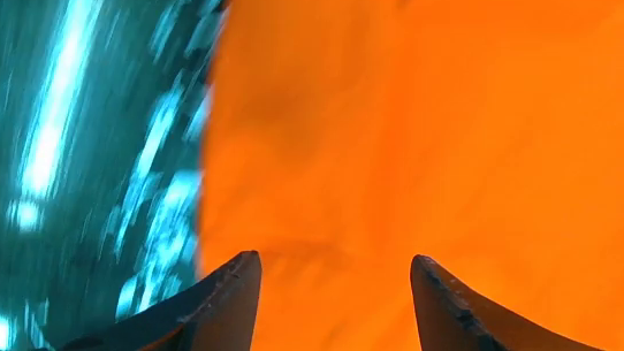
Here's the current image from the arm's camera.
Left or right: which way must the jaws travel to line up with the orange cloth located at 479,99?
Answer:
Pretty sure it's right.
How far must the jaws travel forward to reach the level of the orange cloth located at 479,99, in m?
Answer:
Something like 0.122 m.
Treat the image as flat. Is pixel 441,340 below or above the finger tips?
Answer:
In the image, pixel 441,340 is below the finger tips.
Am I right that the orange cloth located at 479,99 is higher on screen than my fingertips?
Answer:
Yes.
